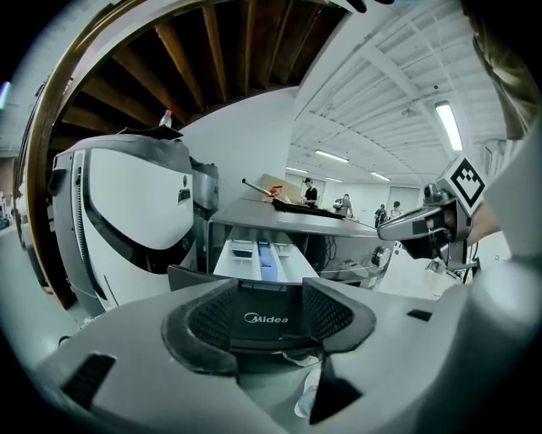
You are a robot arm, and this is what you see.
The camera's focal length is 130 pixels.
Operator: Give me the range from the camera to the spot at (352,155).
Options: 1.95 m | 1.15 m | 3.33 m
Robot: 3.33 m
Operator: I'd like the distance from the camera to the spot at (362,194).
Options: 2.87 m | 4.75 m
Robot: 4.75 m
Operator: At what distance from the camera does the drawer at pixel (253,259) appear?
Options: 0.08 m | 0.17 m
Robot: 0.17 m
